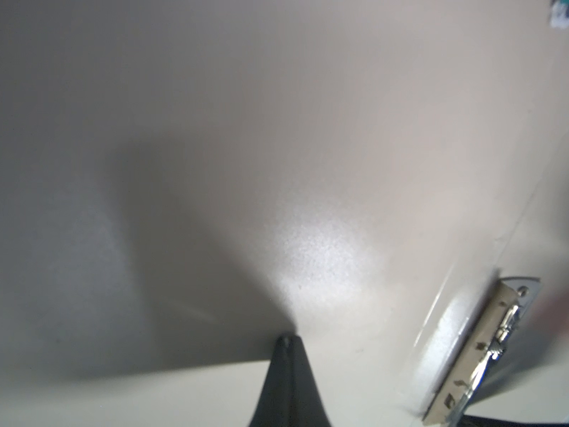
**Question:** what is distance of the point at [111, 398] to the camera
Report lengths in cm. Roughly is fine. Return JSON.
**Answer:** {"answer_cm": 8}

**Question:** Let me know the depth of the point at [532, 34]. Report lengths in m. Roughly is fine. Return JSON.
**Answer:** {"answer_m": 0.07}

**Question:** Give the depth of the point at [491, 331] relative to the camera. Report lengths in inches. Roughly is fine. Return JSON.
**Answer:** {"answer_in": 5}

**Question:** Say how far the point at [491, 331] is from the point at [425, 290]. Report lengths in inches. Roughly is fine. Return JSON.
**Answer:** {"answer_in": 2}

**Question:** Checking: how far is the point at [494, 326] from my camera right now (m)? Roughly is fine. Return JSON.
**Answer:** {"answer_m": 0.13}

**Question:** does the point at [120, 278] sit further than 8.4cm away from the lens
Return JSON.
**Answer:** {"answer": false}

